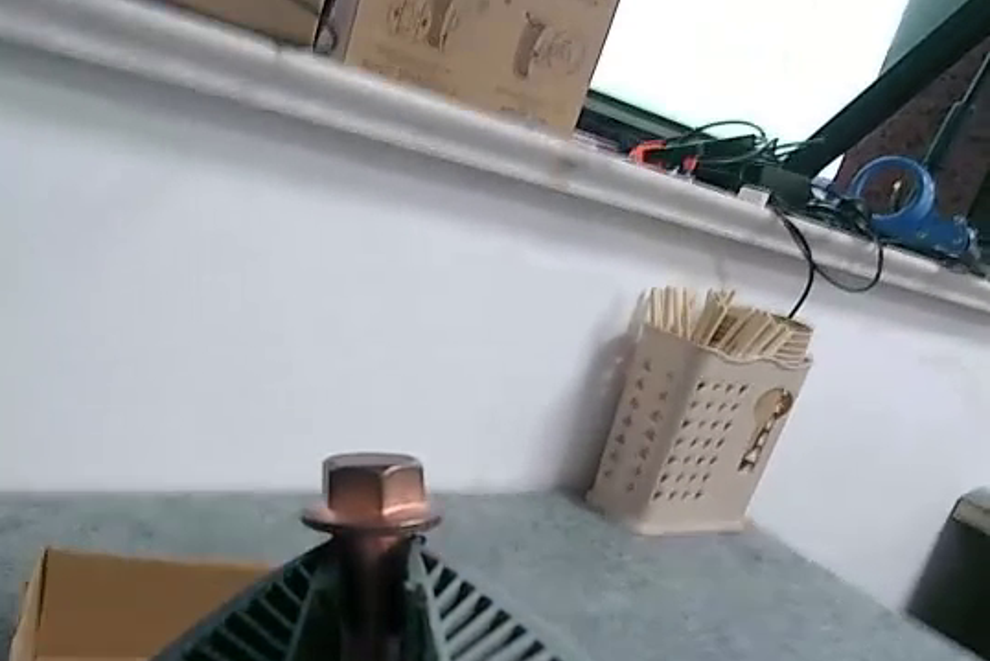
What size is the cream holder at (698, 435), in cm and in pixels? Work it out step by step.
Actual span ≈ 14.7 cm
Edges: (669, 531), (722, 355)
Apparent span = √((722 - 669)² + (531 - 355)²) = 184 px
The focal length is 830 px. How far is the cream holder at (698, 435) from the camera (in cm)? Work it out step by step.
Depth = focal length · actual span / apparent span = 830 · 14.7 / 184 = 66.3 cm
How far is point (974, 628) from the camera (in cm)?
118.8
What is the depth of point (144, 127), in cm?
42.0
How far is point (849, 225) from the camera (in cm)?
73.6
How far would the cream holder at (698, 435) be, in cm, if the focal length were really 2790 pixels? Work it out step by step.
Depth = focal length · actual span / apparent span = 2790 · 14.7 / 184 = 222.9 cm
